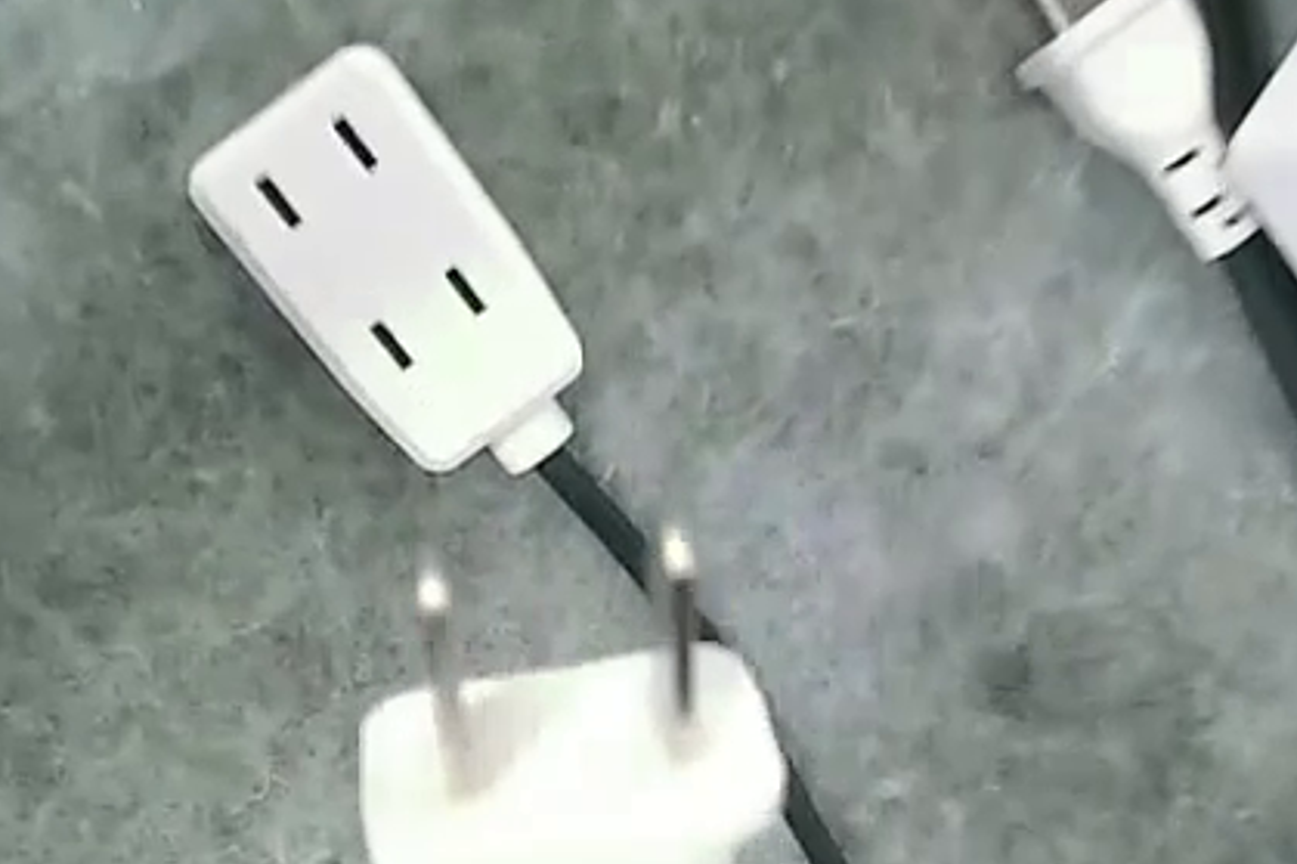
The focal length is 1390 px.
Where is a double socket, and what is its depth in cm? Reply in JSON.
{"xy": [388, 252], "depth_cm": 17.3}
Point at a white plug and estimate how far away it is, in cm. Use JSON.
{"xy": [574, 831], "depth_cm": 10.5}
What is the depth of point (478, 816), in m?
0.10
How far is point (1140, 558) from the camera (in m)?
0.21
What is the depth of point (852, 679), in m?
0.21
